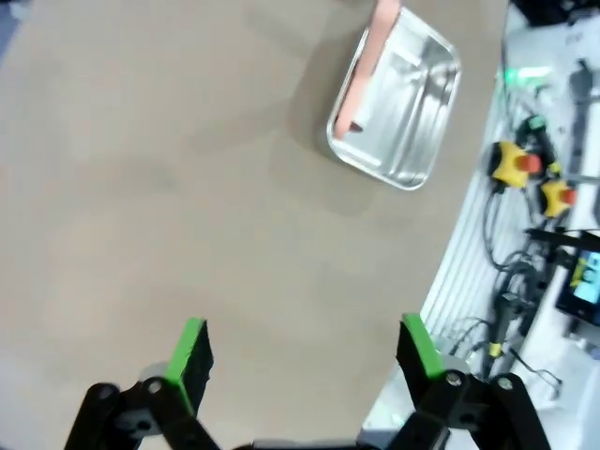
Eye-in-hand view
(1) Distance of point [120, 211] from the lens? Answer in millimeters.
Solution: Around 303 mm.
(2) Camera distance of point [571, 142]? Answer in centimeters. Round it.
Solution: Around 76 cm.
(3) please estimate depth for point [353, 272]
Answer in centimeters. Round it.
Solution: Around 40 cm.
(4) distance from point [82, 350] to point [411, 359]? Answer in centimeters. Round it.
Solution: Around 35 cm.
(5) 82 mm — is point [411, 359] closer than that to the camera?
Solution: No.
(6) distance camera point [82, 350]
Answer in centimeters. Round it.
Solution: Around 31 cm.
